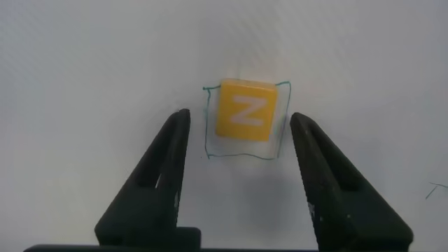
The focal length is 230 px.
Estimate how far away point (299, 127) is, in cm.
11.7
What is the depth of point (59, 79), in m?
0.136
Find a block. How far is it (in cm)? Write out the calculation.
Pixel: (248, 97)
Opposite edges: (243, 139), (250, 81)
Apparent size = √((250 − 243)² + (139 − 81)²) = 58 px
Real size ≈ 3.4 cm
Distance = focal length × real size / apparent size = 230 × 3.4 / 58 = 13.5 cm
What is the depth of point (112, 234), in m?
0.067
